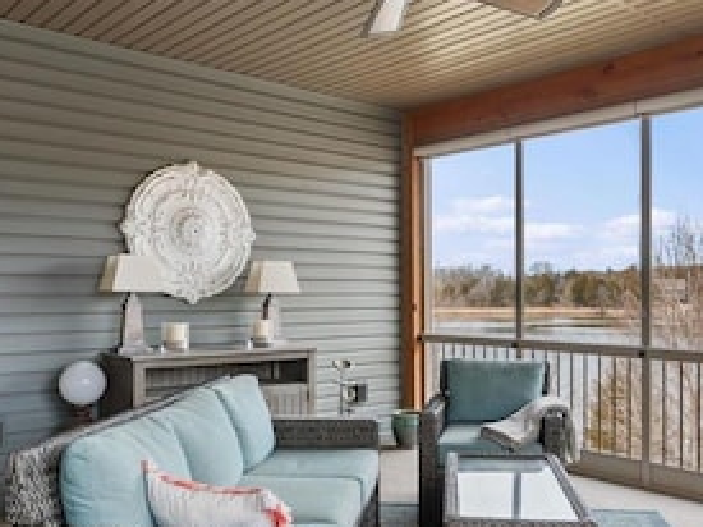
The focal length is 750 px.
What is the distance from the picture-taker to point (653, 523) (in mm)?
3863

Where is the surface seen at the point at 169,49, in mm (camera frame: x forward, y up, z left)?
(4904, 1343, 1123)

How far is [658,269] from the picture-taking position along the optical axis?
15.0 feet

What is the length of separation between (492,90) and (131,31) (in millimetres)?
2533

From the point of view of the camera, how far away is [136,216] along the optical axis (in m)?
4.90

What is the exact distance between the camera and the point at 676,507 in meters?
4.16

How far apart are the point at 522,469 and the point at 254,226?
2.94 meters

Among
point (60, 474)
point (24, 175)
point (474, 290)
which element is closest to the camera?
point (60, 474)

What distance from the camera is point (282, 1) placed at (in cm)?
398

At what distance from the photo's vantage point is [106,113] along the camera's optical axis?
4842 mm

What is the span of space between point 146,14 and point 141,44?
22.1 inches

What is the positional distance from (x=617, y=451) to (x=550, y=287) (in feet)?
4.04

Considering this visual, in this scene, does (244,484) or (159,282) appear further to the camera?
(159,282)

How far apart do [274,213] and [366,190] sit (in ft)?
2.87

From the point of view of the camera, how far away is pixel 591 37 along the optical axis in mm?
4364

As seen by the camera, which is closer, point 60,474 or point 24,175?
point 60,474

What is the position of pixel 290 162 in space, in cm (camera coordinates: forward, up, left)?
(569, 75, 44)

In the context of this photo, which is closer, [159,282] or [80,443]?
[80,443]

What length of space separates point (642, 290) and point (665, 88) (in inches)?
49.5

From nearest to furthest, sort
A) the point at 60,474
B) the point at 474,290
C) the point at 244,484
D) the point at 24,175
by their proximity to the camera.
the point at 60,474, the point at 244,484, the point at 24,175, the point at 474,290

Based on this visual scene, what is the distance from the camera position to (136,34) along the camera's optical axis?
182 inches

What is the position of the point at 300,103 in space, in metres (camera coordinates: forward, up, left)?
(5.75, 1.20, 0.36)

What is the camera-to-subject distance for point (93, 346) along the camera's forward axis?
4.75m
